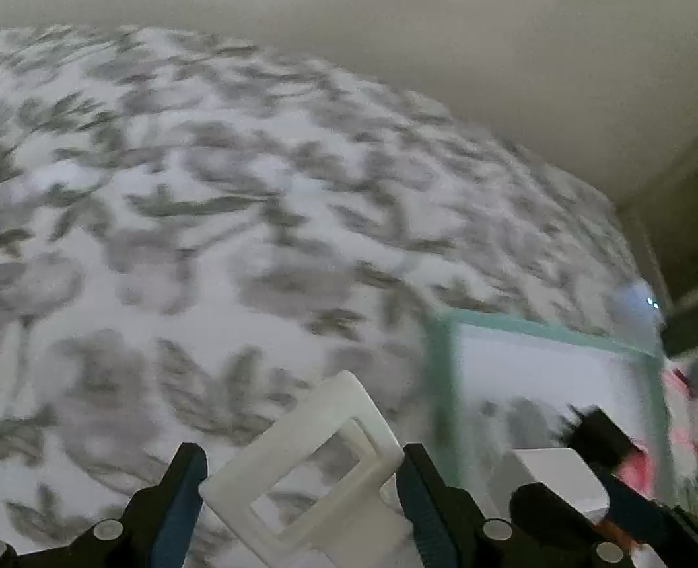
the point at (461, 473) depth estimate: 0.192 metres.
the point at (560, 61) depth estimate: 0.413 metres.
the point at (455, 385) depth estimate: 0.216 metres.
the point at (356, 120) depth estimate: 0.353 metres.
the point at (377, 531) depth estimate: 0.101 metres.
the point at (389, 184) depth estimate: 0.311 metres.
